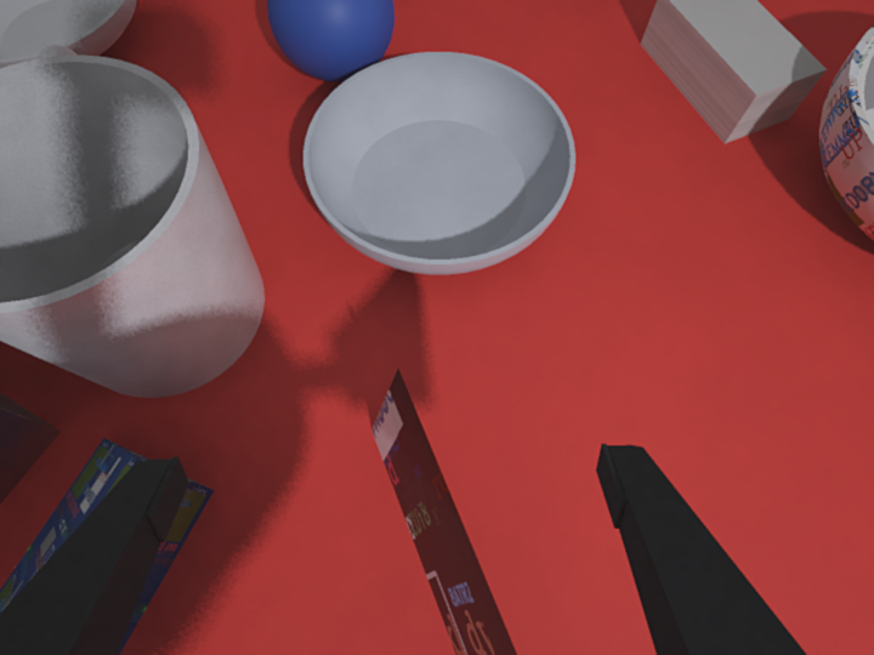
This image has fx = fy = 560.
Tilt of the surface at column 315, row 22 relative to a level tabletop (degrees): 62 degrees
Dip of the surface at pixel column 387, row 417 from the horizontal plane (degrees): 75 degrees
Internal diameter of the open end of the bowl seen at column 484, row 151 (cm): 12 cm
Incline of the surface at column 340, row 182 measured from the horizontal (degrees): 42 degrees
